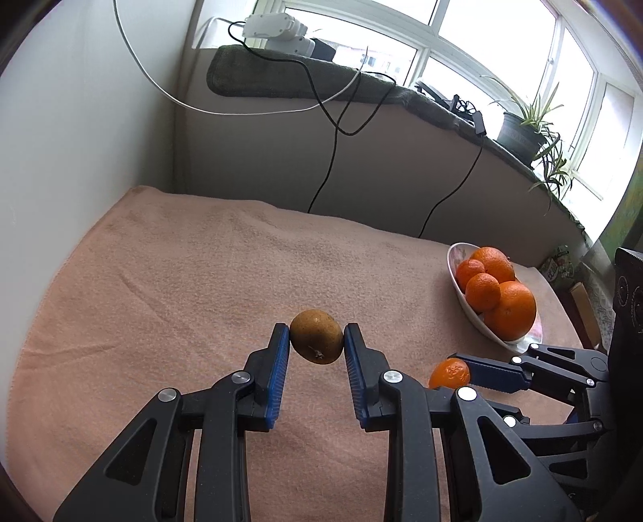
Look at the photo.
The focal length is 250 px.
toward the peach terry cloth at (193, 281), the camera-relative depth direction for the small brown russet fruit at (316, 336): farther
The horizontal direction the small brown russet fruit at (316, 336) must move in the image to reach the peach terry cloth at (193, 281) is left.
